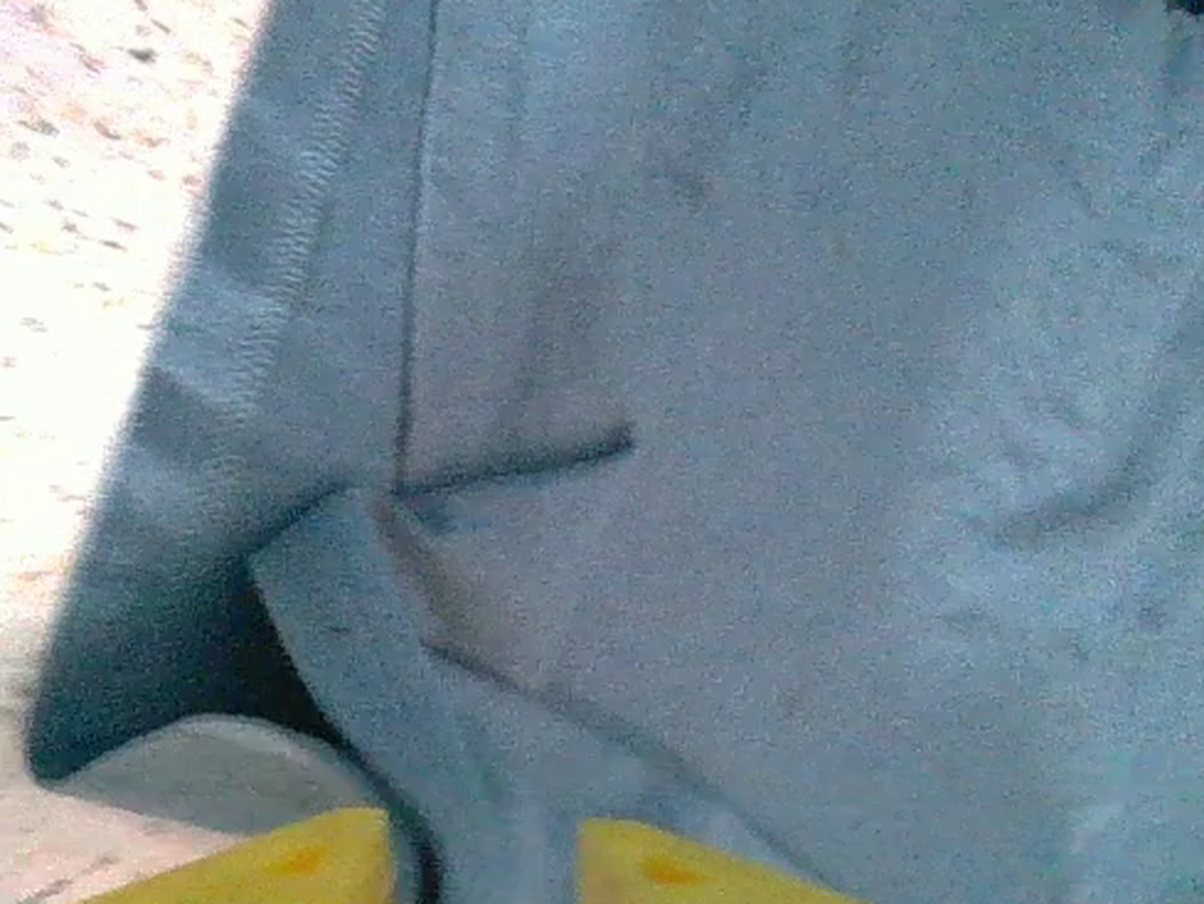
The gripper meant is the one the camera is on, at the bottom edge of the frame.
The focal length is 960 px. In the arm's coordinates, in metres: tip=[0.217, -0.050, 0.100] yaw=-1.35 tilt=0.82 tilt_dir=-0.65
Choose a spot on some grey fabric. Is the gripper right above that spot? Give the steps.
Grey fabric: pixel (722, 442)
Where the gripper would land: (177, 732)
Error right in the image ≈ 0.152 m
Error up in the image ≈ 0.056 m
Image right, in the arm's axes = (cos(yaw), sin(yaw)) = (cos(-1.35), sin(-1.35)) = (0.219, -0.976)
Image up, in the arm's axes = (-sin(yaw), cos(yaw)) = (0.976, 0.219)
Move = error right × image right + error up × image up = 0.152 × (0.219, -0.976) + 0.056 × (0.976, 0.219) = (0.088, -0.136) m
Goal = tip + move = (0.217, -0.050) + (0.088, -0.136) = (0.305, -0.186) m
Length of the move = √(0.088² + (-0.136)²) = 0.162 m
Lined up (within 0.02 m)? 0.162 ≥ 0.02, so no
